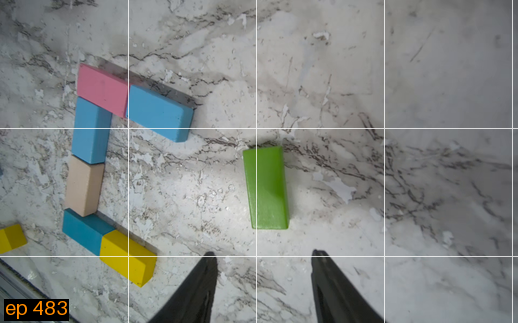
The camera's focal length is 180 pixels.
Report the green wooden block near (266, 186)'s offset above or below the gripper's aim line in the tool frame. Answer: 9 mm up
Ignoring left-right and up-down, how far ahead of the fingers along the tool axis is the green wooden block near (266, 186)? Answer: 53 mm
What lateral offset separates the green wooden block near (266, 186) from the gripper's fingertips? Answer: 4 mm right
